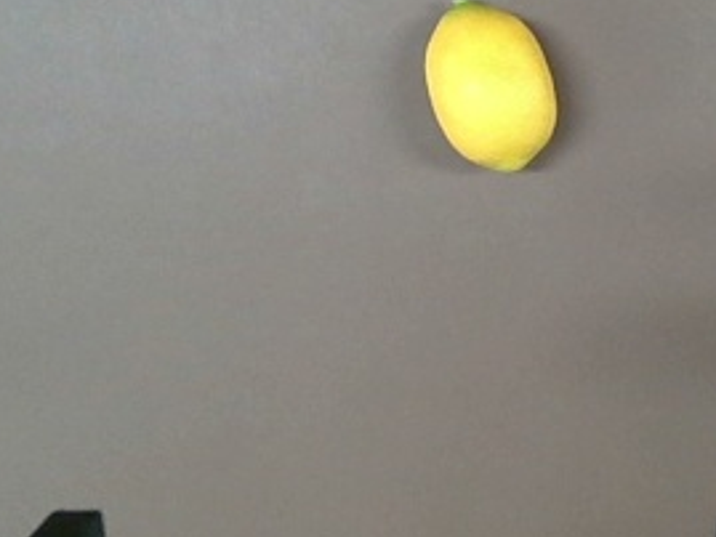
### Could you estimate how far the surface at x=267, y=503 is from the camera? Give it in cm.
61.9 centimetres

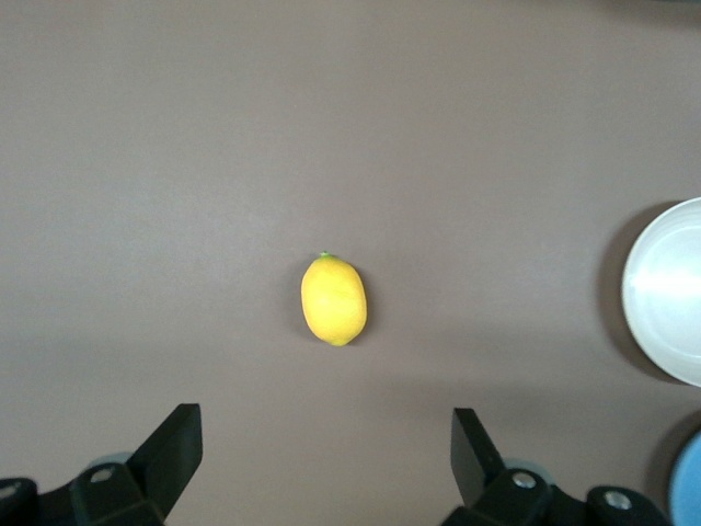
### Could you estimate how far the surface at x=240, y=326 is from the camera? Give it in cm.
45.4 centimetres

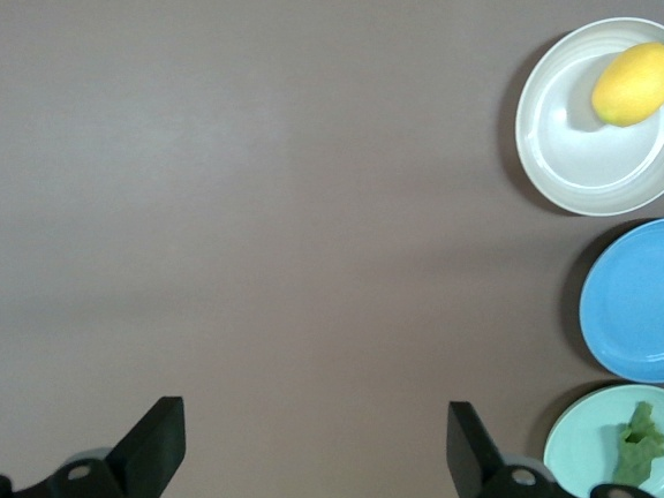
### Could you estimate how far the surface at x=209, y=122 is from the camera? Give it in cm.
48.7 centimetres

